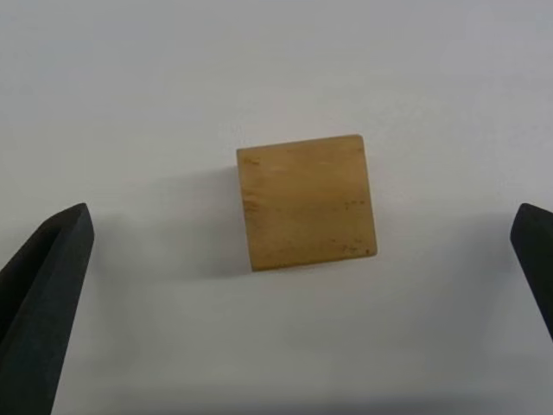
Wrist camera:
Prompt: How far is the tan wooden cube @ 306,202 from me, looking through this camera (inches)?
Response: 4.9 in

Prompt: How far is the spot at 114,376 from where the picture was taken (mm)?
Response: 149 mm

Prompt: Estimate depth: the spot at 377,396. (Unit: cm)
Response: 15.1 cm

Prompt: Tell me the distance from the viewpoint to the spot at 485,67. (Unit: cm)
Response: 15.4 cm

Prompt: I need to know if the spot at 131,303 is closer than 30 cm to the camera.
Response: yes

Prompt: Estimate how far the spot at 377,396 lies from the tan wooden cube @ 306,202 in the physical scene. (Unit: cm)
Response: 6.3 cm

